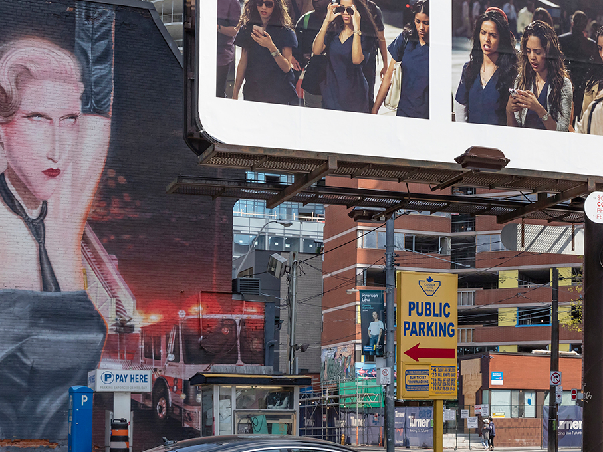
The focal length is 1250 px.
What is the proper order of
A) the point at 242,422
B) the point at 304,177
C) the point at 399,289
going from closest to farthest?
1. the point at 304,177
2. the point at 399,289
3. the point at 242,422

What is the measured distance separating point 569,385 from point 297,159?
223ft

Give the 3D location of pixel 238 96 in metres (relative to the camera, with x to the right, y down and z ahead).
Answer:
(-0.69, -1.42, 13.78)

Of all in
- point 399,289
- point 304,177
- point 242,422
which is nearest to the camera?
point 304,177

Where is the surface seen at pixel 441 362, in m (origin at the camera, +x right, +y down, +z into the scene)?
(2.08, 2.03, 18.49)

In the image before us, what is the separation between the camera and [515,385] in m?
72.8

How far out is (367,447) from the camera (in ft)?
199

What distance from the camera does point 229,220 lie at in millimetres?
32010

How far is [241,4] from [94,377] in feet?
36.5

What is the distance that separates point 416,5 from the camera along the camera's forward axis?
48.1 feet

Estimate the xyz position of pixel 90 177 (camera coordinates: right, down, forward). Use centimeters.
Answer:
(-505, -118, 3043)

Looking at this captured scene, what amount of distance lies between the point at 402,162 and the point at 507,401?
60247 millimetres

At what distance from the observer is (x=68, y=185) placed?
30250 millimetres

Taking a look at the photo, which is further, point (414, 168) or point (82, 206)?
point (82, 206)

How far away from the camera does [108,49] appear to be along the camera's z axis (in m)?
30.9

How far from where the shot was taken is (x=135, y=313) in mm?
30609

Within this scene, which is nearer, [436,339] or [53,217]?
[436,339]

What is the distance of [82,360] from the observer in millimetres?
29959

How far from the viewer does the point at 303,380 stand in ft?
94.3

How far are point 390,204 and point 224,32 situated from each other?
10.9 feet

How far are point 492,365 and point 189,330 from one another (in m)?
43.5

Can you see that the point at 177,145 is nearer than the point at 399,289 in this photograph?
No

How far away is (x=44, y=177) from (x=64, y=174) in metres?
0.49
